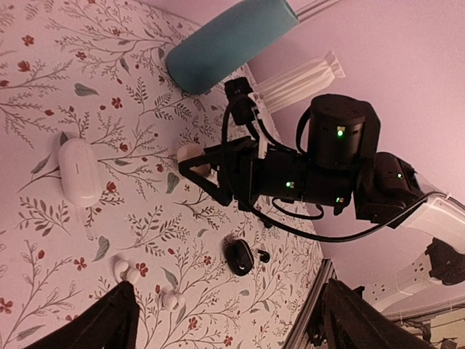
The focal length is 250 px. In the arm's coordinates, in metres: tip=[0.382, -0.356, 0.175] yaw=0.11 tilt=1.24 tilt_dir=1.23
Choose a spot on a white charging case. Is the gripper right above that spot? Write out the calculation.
White charging case: pixel (78, 163)
Where the gripper would land: (86, 291)
Error right in the picture: about -0.045 m
Error up in the picture: about 0.106 m
Picture right, in the arm's axes = (cos(yaw), sin(yaw)) = (cos(0.11), sin(0.11)) = (0.994, 0.110)
Picture up, in the arm's axes = (-sin(yaw), cos(yaw)) = (-0.110, 0.994)
Move = error right * picture right + error up * picture up = -0.045 * (0.994, 0.110) + 0.106 * (-0.110, 0.994) = (-0.056, 0.100) m
Goal = tip + move = (0.382, -0.356) + (-0.056, 0.100) = (0.326, -0.256) m
Length of the move = sqrt((-0.056)^2 + 0.100^2) = 0.115 m
Lined up (within 0.02 m)? 0.115 >= 0.02, so no
